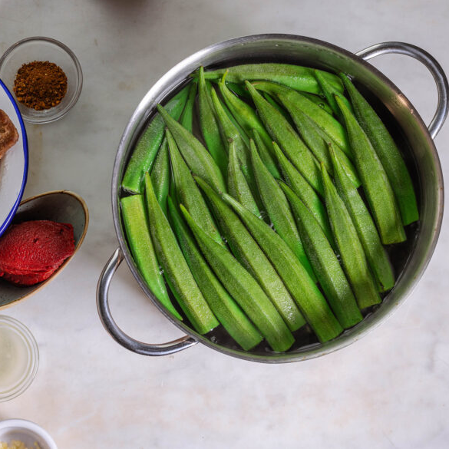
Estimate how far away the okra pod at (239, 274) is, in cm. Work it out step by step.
Edge pixels: (180, 206), (290, 348)
Actual size: about 13.5 cm
Size in pixels = sqrt((290 - 180)^2 + (348 - 206)^2) = 180 px
Focal length: about 1080 px
Depth = focal length * actual size / size in pixels = 1080 * 13.5 / 180 = 81.0 cm
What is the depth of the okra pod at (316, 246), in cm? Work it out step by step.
Edge pixels: (283, 183), (348, 327)
Actual size: about 11.8 cm
Size in pixels = sqrt((348 - 283)^2 + (327 - 183)^2) = 158 px
Depth = focal length * actual size / size in pixels = 1080 * 11.8 / 158 = 80.7 cm
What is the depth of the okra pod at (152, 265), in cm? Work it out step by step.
Edge pixels: (136, 194), (176, 317)
Actual size: about 9.9 cm
Size in pixels = sqrt((176 - 136)^2 + (317 - 194)^2) = 129 px
Depth = focal length * actual size / size in pixels = 1080 * 9.9 / 129 = 82.9 cm
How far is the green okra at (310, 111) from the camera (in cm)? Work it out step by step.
Edge pixels: (254, 82), (349, 152)
Actual size: about 9.0 cm
Size in pixels = sqrt((349 - 254)^2 + (152 - 82)^2) = 118 px
Depth = focal length * actual size / size in pixels = 1080 * 9.0 / 118 = 82.4 cm
